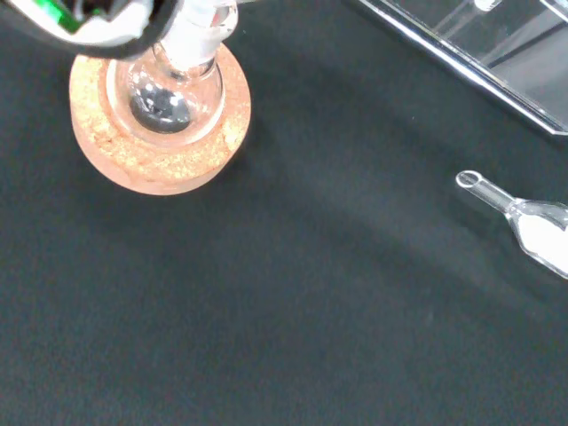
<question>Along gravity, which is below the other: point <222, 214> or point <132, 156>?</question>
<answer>Point <222, 214>.</answer>
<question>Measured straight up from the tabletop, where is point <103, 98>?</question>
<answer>Approx. 1.1 in.</answer>
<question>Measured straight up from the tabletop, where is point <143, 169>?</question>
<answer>Approx. 1.1 in.</answer>
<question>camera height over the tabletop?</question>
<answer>Approx. 10.1 in.</answer>
